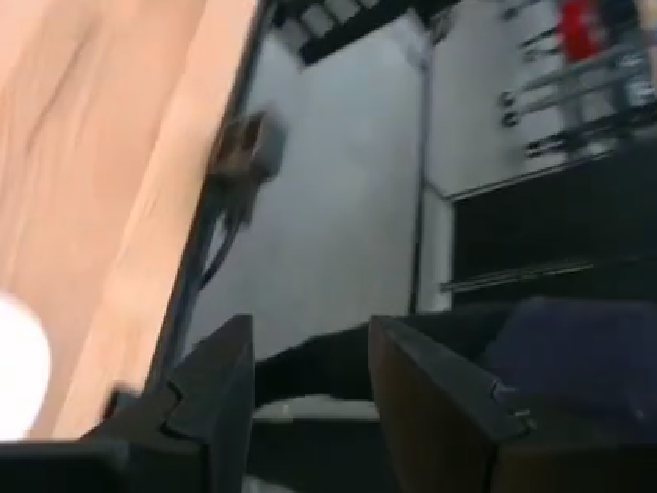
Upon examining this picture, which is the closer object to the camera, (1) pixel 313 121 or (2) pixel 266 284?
(2) pixel 266 284

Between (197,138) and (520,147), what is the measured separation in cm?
358.5

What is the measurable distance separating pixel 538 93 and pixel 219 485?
12.537 ft

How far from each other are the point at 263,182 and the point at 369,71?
2.01 metres

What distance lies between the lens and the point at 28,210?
0.25 meters

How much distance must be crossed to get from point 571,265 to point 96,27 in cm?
169.9

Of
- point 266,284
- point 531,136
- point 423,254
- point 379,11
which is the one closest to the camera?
point 379,11

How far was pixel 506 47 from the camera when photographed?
3862 millimetres

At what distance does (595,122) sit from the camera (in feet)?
10.04

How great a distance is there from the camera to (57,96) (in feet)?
0.92

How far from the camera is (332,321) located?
66.06 inches

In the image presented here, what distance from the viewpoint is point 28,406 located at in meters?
0.20

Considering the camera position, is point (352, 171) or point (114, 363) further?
point (352, 171)

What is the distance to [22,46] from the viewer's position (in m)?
0.27

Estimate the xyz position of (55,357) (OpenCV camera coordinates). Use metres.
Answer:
(-0.143, 0.058, 0.250)

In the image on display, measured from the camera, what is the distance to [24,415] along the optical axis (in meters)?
0.20

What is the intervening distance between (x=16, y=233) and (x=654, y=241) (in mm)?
1770

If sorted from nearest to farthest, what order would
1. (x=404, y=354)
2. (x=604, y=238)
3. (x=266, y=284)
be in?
(x=404, y=354), (x=266, y=284), (x=604, y=238)

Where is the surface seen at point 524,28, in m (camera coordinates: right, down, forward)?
(1.394, -1.562, 3.817)

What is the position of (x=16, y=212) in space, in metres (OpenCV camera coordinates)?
(-0.163, -0.018, 0.248)

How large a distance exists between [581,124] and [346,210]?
1.98 m

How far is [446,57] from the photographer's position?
9.632 feet
